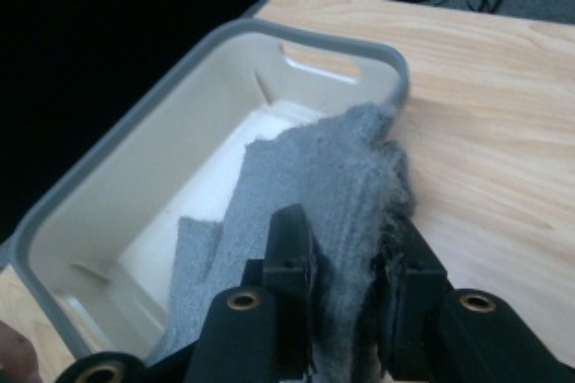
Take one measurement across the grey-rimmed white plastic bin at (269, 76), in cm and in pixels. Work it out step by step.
Physical span ≈ 27.3 cm
Edge pixels: (50, 318), (337, 38)
Span in the image = √((337 - 50)² + (318 - 38)²) = 401 px
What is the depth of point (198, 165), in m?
0.385
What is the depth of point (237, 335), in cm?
6.3
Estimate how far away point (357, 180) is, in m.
0.088
